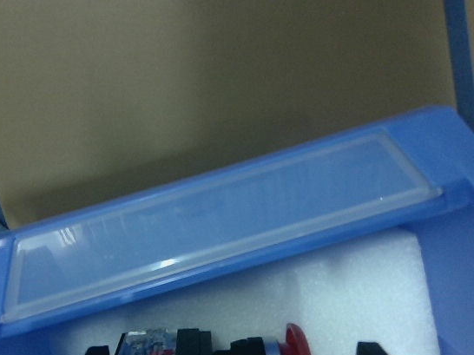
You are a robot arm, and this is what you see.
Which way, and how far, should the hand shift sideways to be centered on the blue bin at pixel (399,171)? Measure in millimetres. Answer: right: 57
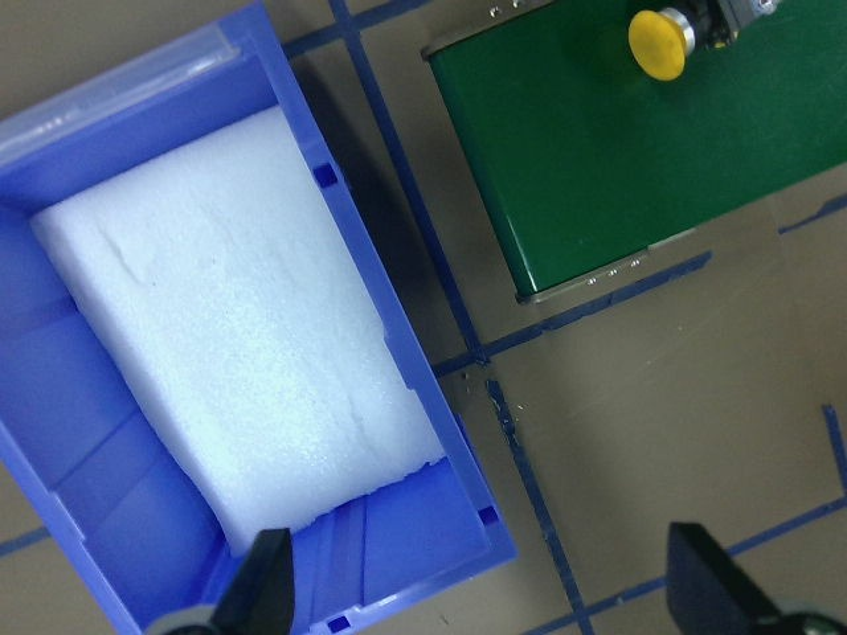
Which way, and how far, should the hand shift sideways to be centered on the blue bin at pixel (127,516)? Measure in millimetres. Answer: left: 181
